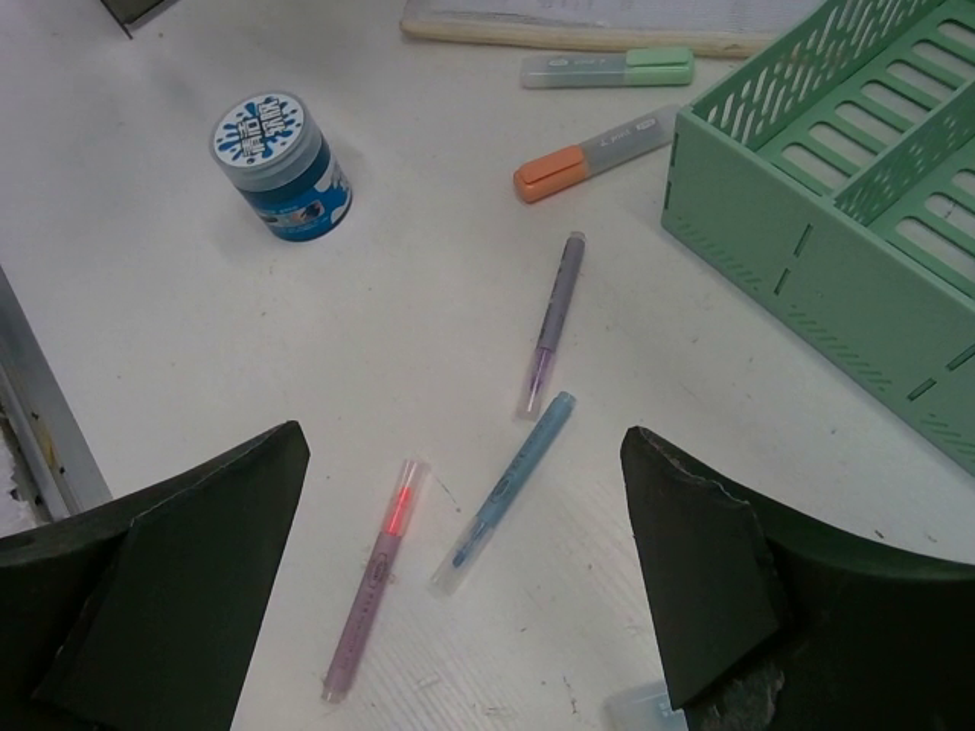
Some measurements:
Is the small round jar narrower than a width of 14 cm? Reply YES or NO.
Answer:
YES
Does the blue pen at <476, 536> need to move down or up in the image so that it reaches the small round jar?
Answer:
up
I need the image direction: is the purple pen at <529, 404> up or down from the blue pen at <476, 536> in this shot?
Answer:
up
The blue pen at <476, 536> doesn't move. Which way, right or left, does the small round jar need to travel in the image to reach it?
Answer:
right
